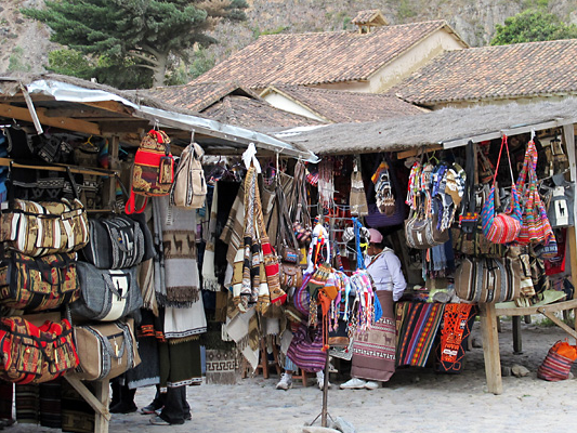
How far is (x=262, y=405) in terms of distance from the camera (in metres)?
8.51

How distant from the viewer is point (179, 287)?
6.50 m

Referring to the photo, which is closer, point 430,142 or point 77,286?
point 77,286

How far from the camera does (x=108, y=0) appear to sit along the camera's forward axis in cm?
3254

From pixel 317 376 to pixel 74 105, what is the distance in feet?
14.7

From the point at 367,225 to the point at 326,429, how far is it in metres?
2.87

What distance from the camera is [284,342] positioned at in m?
9.04

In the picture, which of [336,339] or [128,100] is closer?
[128,100]

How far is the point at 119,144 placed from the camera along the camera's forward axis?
6.79m

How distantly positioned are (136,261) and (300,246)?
178cm

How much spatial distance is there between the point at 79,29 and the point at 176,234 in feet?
90.2

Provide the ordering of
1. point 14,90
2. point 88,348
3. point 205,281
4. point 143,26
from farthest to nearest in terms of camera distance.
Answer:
point 143,26, point 205,281, point 88,348, point 14,90

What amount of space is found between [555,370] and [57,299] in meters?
5.73

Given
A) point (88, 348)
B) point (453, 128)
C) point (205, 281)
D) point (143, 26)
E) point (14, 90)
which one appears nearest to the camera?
point (14, 90)

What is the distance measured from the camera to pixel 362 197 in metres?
8.81

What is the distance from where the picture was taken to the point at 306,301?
8513 millimetres

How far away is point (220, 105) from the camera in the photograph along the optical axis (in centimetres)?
1823

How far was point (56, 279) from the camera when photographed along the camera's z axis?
563 cm

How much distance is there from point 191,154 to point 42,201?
1.02 m

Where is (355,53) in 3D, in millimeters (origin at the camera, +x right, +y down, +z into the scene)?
(2193, -5319, 29557)

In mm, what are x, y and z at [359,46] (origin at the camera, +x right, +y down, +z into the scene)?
(2392, -5704, 30287)

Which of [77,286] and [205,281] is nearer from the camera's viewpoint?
[77,286]

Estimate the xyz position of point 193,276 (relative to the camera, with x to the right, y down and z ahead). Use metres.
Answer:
(-0.69, 0.44, 6.63)
